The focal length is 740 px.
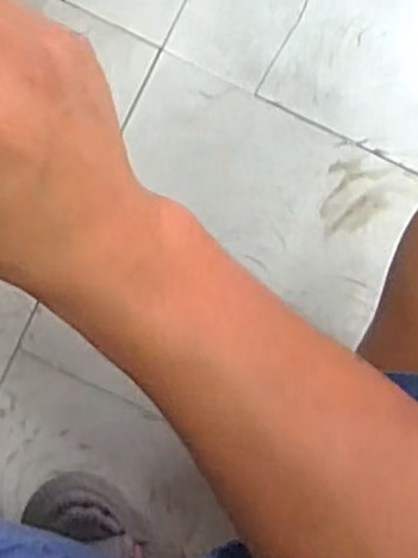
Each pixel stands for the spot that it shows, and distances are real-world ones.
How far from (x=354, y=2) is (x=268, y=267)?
26.4cm

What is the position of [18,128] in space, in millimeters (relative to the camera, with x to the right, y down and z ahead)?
(-55, -44, 209)

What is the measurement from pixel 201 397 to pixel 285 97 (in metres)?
0.48

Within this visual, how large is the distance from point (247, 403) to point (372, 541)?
0.213 ft

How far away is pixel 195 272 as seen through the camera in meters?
0.27

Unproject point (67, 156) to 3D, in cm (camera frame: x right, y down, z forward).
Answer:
(-4.4, -3.8, 22.7)

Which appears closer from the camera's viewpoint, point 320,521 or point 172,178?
point 320,521

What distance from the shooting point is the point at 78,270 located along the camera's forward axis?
24.5 centimetres

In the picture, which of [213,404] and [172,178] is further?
[172,178]

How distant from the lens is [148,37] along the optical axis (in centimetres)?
68.8

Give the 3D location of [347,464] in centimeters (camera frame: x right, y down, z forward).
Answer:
(4.8, 6.4, 26.5)

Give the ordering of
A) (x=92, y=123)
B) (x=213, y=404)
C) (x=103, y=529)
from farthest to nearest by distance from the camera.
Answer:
(x=103, y=529), (x=213, y=404), (x=92, y=123)

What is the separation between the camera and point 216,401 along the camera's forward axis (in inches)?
10.39

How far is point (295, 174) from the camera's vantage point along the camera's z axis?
692mm

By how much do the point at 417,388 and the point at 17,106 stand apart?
0.23 metres

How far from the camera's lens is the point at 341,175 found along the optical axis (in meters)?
0.69

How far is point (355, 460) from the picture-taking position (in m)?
0.27

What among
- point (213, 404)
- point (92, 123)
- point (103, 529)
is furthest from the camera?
point (103, 529)

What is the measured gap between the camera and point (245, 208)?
702mm

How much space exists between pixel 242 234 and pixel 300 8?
22.1 centimetres

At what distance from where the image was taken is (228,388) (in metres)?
0.26
